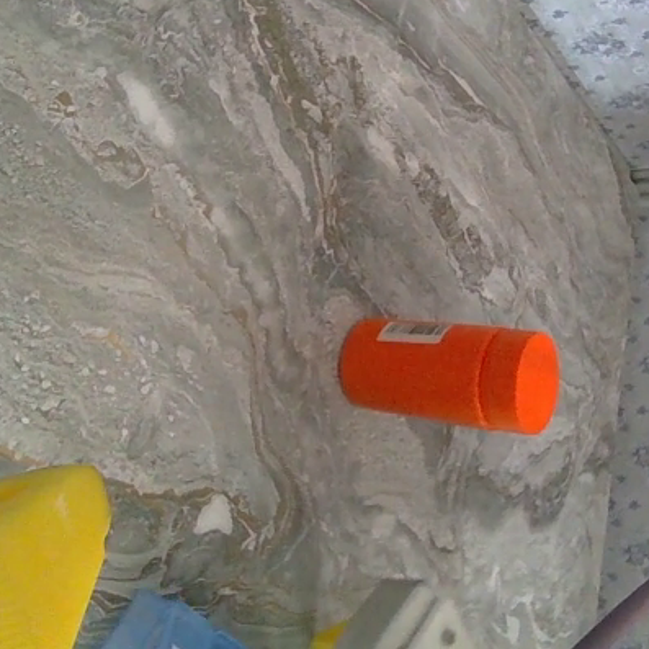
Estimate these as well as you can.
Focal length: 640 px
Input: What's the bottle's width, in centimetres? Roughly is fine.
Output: 5 cm
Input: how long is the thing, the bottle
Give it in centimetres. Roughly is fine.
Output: Around 12 cm, longest side.
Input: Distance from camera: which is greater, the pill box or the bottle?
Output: the bottle
